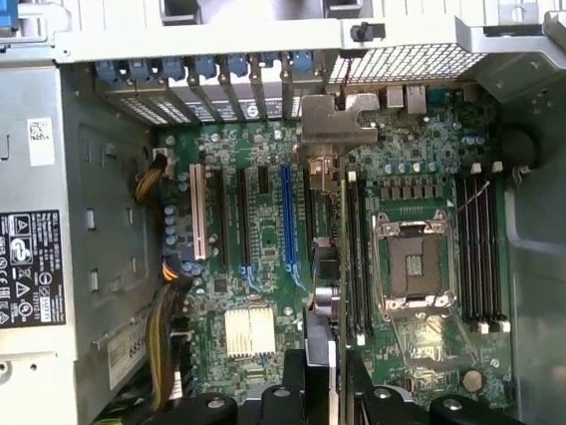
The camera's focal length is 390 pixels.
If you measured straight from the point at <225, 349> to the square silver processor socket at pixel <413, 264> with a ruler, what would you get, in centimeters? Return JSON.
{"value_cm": 19.2}
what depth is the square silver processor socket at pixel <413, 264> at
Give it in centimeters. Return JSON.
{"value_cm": 36.7}
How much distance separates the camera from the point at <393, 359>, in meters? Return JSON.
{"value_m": 0.365}
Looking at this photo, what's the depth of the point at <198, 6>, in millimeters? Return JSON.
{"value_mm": 371}
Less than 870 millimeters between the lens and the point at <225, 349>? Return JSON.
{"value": true}
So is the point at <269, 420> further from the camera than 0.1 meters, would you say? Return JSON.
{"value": false}
